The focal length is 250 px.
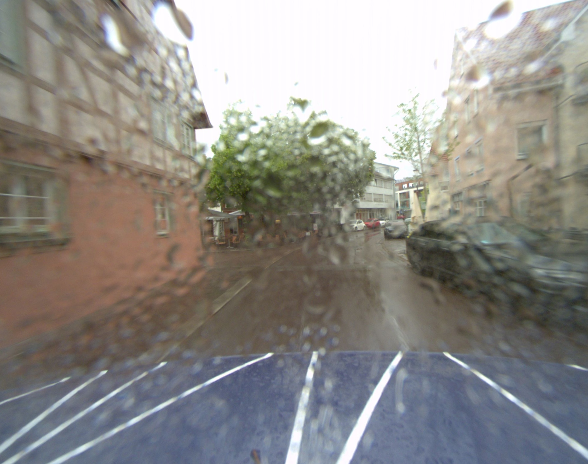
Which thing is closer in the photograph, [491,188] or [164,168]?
[164,168]

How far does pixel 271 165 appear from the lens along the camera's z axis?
15.8 meters

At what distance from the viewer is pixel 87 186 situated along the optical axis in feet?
16.8

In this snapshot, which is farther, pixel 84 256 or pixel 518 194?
pixel 518 194

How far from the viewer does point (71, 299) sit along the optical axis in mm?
4747

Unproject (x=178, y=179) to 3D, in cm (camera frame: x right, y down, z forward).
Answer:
(-352, -163, 817)

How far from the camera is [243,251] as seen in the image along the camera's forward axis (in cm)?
1698

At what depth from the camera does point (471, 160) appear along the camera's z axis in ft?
43.4

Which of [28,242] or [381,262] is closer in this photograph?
[28,242]

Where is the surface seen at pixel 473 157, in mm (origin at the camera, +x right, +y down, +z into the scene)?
(9439, -3894, 12319)

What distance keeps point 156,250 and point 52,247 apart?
2.88 metres

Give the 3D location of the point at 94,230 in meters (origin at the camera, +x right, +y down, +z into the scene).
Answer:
(-3.77, -0.04, 5.26)

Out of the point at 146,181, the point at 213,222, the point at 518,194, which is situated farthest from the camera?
the point at 213,222

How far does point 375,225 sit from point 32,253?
3593 cm

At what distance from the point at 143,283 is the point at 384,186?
4707cm

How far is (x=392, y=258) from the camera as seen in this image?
1055cm

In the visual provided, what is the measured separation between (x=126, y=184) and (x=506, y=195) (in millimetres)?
12849

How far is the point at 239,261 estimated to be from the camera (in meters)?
11.8

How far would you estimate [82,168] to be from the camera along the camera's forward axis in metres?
5.04

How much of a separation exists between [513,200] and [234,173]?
44.4 feet

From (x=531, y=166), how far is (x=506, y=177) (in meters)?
0.96

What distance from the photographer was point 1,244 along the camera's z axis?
373 cm

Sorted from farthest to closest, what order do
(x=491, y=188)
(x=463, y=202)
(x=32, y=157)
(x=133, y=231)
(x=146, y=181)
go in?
(x=463, y=202), (x=491, y=188), (x=146, y=181), (x=133, y=231), (x=32, y=157)
